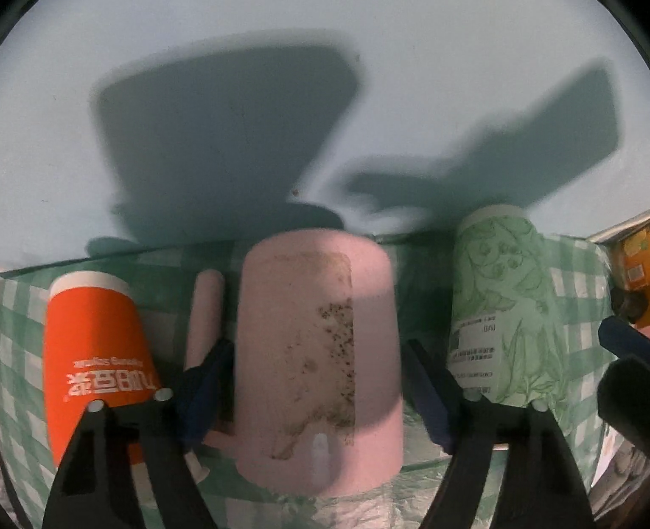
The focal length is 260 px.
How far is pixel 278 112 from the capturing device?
76 mm

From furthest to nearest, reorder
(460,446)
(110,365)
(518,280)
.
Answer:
(518,280) → (110,365) → (460,446)

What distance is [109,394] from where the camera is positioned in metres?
0.068

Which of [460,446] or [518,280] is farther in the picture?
[518,280]

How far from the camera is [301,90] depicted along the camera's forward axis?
2.67 inches

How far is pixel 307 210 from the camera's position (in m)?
0.137

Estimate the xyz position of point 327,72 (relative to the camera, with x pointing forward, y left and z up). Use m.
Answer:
(0.062, -0.001, 0.057)

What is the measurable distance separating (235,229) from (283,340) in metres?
0.090

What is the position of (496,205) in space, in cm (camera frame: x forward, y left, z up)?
(12.8, -10.2, 3.5)

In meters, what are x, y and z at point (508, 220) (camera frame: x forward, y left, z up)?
(0.120, -0.104, 0.025)

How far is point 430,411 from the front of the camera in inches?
2.99

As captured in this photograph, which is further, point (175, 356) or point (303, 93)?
point (175, 356)

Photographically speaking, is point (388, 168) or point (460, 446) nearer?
point (460, 446)

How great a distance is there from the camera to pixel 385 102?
0.244 ft

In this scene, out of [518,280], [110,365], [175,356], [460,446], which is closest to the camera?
[460,446]

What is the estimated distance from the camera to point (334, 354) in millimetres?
76

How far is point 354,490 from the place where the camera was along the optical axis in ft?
0.196

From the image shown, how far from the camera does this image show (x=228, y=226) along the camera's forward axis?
0.142 metres

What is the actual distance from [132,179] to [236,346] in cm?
8.8

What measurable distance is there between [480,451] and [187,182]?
0.480ft

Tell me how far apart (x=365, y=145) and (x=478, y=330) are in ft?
0.316

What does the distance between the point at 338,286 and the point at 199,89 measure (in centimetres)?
7.8

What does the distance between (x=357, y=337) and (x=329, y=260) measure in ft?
0.089
